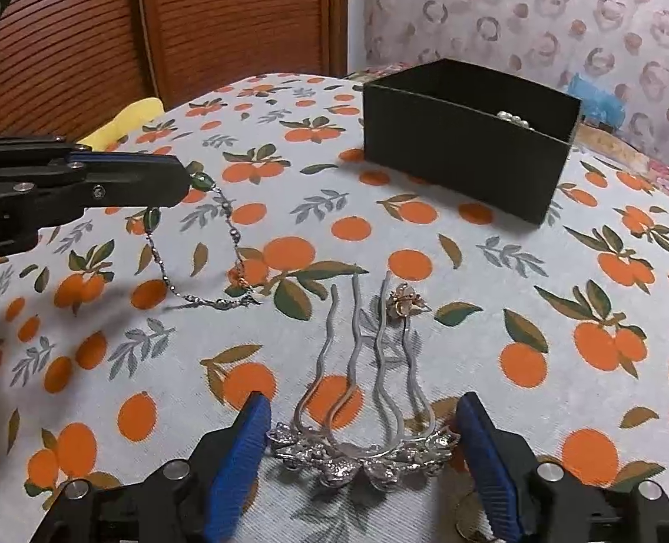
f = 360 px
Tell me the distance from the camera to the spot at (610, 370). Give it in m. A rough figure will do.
0.12 metres

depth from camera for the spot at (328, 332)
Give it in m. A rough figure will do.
0.15 metres

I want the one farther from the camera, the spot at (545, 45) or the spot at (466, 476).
the spot at (545, 45)

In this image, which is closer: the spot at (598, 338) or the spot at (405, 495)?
the spot at (405, 495)

